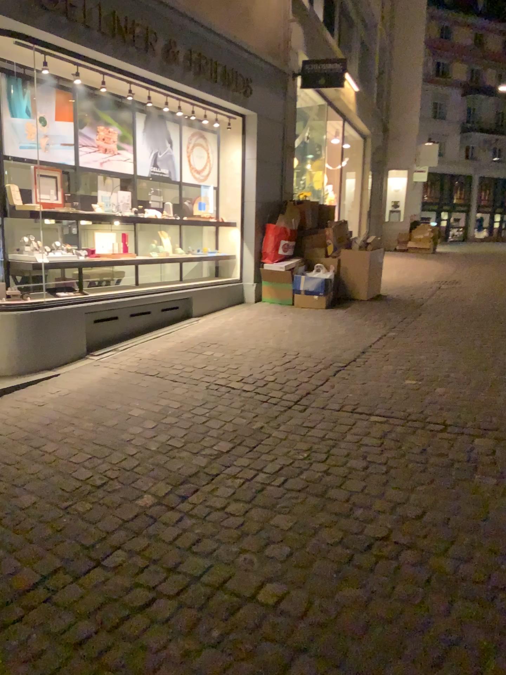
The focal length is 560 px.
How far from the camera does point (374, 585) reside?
1912mm

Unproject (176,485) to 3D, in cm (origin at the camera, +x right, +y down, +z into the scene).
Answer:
(-37, 76, 272)

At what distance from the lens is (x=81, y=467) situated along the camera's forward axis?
2904mm

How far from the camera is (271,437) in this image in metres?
3.19

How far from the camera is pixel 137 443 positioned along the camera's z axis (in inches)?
125

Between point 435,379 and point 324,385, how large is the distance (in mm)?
779

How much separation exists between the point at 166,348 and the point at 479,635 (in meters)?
3.62

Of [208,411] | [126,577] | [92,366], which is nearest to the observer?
[126,577]

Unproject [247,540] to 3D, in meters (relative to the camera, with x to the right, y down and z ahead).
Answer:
(-0.02, 0.84, 2.23)

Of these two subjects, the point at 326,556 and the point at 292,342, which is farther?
the point at 292,342

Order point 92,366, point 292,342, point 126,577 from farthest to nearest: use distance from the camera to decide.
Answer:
point 292,342, point 92,366, point 126,577

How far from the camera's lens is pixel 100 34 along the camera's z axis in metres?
4.33

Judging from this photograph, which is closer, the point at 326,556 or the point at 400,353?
the point at 326,556

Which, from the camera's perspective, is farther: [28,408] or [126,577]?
[28,408]

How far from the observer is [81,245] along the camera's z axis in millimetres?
4922

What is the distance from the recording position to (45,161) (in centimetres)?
461

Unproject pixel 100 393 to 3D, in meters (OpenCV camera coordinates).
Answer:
(-1.06, 0.44, 3.90)

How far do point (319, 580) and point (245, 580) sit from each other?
0.87 ft

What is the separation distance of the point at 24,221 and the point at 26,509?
9.03 feet

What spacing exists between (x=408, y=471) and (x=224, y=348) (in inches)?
97.2

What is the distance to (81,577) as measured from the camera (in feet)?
6.90

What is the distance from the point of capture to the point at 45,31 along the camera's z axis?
3.90 metres

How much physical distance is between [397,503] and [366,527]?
230 millimetres
